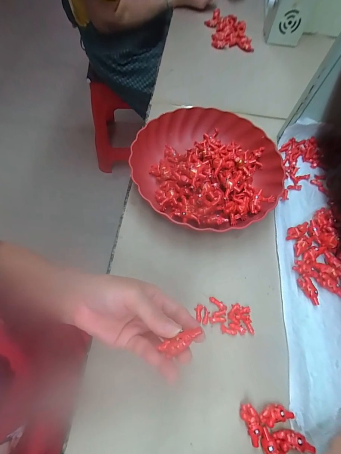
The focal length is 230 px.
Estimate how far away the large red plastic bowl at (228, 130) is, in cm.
38.0
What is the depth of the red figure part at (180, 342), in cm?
20.8
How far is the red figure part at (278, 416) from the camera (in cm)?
26.2
